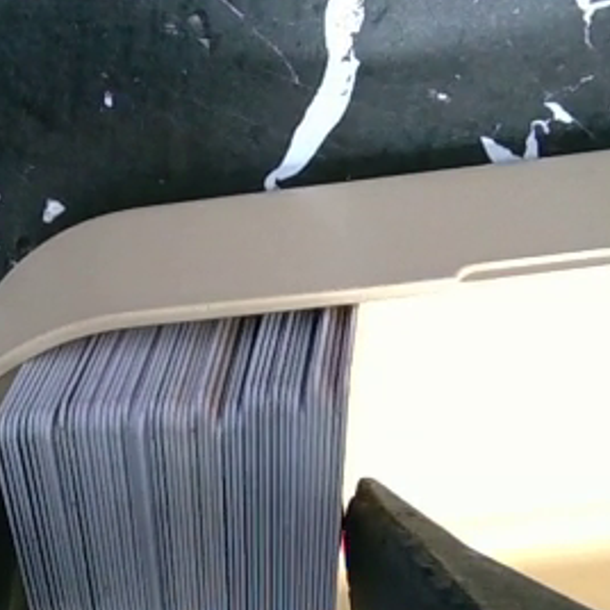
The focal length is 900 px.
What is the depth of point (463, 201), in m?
0.135
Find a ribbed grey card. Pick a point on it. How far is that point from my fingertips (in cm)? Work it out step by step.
Where the fingertips would meet: pixel (177, 486), depth ~ 14.9 cm
Ribbed grey card: pixel (167, 456), depth ~ 11.7 cm
Forward = object depth - fingertip depth = 11.7 - 14.9 = -3.2 cm
Right of the fingertips ~ -0.1 cm
Down from the fingertips ~ -0.8 cm
Distance = sqrt(forward**2 + right**2 + down**2) = sqrt((-3.2)**2 + (-0.1)**2 + (-0.8)**2) = 3.3 cm
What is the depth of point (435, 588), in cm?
9.3
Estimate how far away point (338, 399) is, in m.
0.115
